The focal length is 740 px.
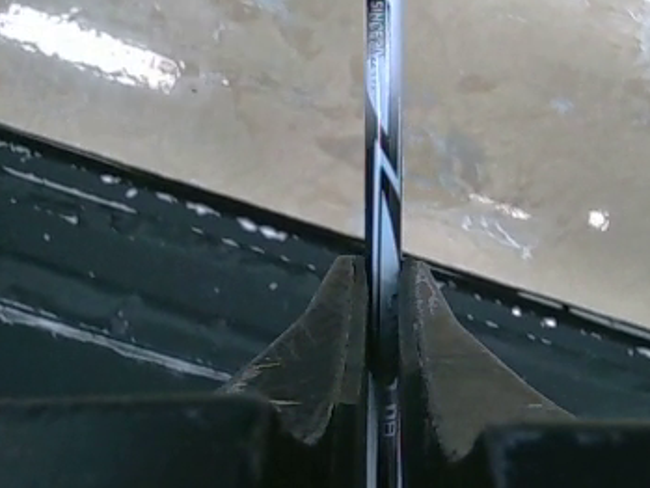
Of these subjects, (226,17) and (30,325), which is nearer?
(226,17)

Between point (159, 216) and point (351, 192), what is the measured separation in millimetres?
71

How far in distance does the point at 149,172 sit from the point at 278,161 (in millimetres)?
47

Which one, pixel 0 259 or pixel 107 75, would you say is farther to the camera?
pixel 0 259

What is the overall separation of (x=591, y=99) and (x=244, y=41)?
12.5 centimetres

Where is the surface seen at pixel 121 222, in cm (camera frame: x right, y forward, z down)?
(-7.4, 27.6, -0.8)

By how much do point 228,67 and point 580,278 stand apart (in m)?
0.15

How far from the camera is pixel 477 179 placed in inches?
10.47

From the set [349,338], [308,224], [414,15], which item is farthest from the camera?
[308,224]

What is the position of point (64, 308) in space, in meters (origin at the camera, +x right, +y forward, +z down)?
(-0.097, 0.287, 0.024)

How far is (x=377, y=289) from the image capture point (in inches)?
4.85

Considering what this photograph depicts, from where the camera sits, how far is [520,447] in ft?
0.11

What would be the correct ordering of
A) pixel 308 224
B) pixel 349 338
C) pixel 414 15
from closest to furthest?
pixel 349 338 → pixel 414 15 → pixel 308 224

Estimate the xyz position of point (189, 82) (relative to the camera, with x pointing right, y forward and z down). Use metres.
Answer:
(-0.048, 0.260, -0.057)

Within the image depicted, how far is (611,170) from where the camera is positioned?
0.857 feet

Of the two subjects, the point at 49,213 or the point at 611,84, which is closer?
the point at 611,84

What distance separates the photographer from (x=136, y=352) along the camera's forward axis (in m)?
0.29

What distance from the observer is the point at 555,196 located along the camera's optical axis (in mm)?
266

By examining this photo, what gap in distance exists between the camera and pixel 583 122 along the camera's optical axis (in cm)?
25.6

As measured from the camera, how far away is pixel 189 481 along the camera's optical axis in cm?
3.3

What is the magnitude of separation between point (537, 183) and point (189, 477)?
9.78 inches

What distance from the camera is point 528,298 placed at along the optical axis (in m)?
0.28

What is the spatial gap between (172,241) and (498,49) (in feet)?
0.45
